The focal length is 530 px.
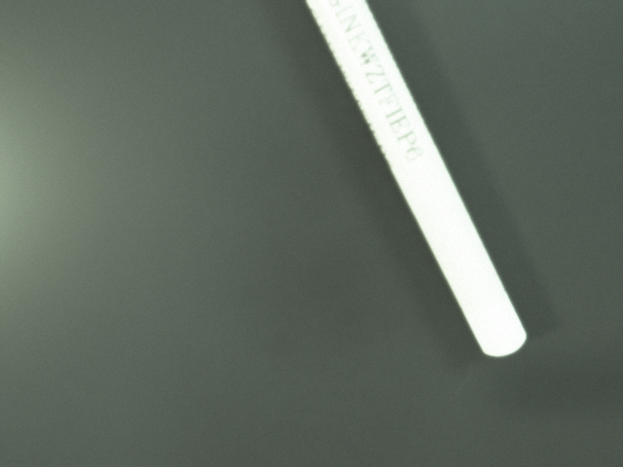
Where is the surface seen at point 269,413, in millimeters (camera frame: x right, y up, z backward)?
(-11, -47, -140)

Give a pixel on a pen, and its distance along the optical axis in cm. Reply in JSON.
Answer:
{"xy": [420, 171], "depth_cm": 11.4}

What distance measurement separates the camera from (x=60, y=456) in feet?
0.472

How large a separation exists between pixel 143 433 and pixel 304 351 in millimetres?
49

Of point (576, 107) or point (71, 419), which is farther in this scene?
point (71, 419)

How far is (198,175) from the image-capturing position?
126mm

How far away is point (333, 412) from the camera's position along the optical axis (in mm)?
139

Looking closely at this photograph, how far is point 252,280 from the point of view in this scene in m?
0.132

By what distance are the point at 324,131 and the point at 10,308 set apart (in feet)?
0.297

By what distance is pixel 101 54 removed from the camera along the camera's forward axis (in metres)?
0.120

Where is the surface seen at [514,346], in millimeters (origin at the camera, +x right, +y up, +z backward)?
(47, -26, -123)

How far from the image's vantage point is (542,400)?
0.452 feet

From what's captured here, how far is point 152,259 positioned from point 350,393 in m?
0.061

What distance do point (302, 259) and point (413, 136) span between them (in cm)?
4.0

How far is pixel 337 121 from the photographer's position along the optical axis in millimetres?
123

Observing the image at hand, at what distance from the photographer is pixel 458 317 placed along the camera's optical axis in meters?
0.133
